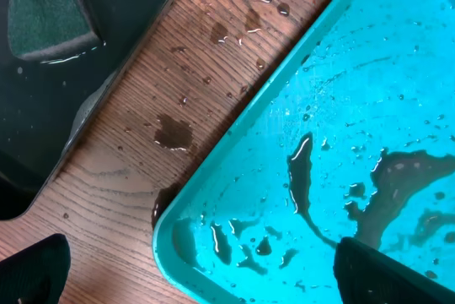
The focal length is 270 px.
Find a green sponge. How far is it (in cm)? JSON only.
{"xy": [45, 30], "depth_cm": 16.6}
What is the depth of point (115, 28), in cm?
18.9
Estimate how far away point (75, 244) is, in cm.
23.1
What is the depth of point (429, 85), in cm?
19.7
